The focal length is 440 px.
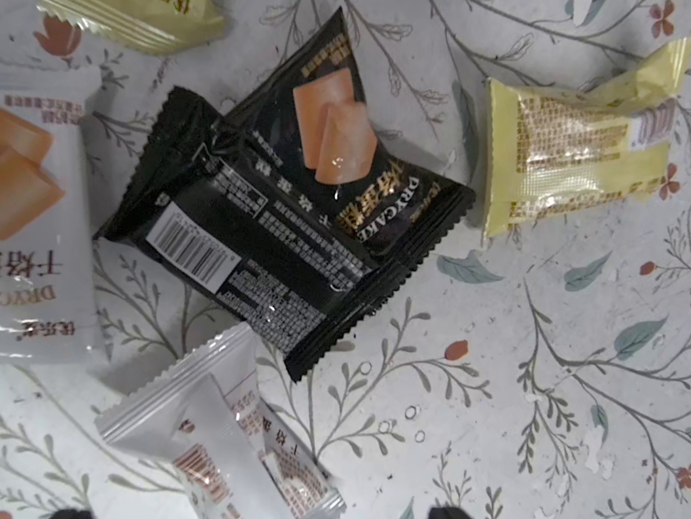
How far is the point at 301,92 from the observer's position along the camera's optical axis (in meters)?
0.140

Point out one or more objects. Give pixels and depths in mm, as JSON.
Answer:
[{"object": "glossy black crinkled packet", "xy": [269, 219], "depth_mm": 136}]

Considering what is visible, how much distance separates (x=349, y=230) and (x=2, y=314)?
0.360 feet

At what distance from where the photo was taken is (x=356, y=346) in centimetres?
17.3

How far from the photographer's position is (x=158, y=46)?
0.427 feet

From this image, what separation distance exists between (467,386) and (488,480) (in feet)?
0.147

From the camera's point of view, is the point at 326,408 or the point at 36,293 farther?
the point at 326,408

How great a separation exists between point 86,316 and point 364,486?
0.126 meters

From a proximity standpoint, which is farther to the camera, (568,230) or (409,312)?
(568,230)

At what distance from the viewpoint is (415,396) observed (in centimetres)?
18.6

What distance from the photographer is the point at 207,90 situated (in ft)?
0.469

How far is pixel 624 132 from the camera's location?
0.174 metres

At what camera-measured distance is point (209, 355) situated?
138 mm

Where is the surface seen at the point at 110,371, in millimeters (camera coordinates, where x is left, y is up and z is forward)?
(80, -35, 136)

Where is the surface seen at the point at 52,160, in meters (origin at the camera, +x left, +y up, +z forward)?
(0.083, 0.026, 0.114)

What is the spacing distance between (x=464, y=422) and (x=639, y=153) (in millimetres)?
115

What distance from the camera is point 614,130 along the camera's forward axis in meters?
0.173

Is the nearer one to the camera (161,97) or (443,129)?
(161,97)
